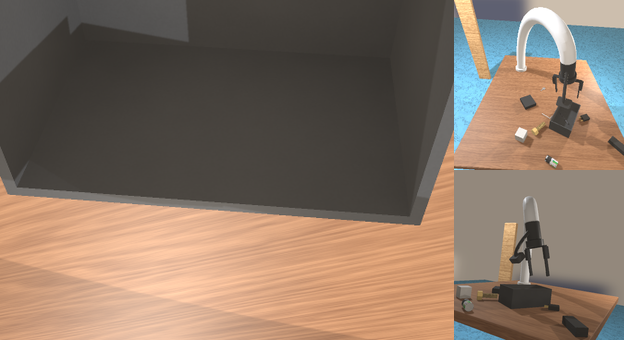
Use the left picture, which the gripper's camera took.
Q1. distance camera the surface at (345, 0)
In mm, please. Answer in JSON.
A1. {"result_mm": 179}

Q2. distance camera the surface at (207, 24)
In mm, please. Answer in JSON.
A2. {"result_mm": 191}

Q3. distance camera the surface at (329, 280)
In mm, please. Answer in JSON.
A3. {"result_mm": 293}

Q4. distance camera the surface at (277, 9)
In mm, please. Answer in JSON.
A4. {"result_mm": 184}

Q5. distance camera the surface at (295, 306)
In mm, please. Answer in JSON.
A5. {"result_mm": 314}

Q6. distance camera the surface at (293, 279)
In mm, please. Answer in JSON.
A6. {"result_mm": 296}

